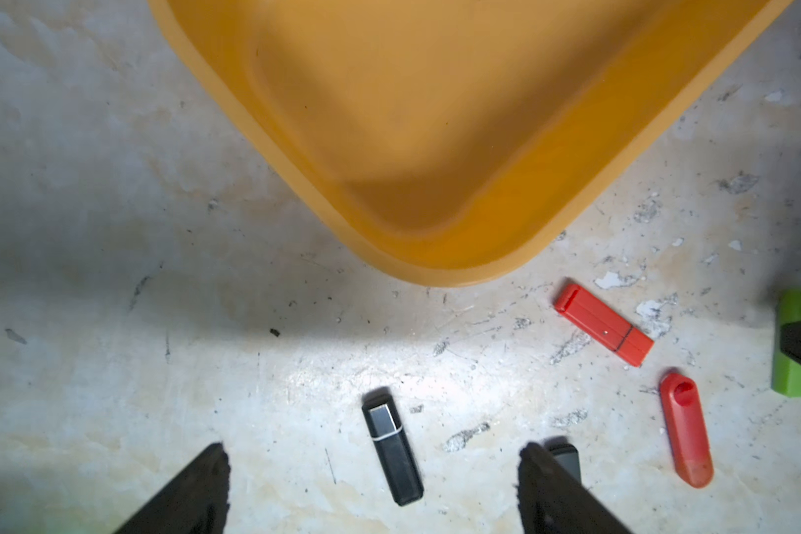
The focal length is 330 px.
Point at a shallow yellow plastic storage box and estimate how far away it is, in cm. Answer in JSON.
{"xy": [449, 105], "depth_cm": 16.7}
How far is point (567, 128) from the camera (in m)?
0.16
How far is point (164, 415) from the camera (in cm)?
17.5
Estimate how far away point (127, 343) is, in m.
0.17
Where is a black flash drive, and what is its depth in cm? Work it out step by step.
Pixel: (386, 433)
Edges: (374, 396), (412, 501)
Span in the image = √((412 - 374)² + (501 - 396)²) = 112 px
Actual span ≈ 5.9 cm
Distance from the camera = focal length · actual span / span in the image = 330 · 5.9 / 112 = 17.4 cm
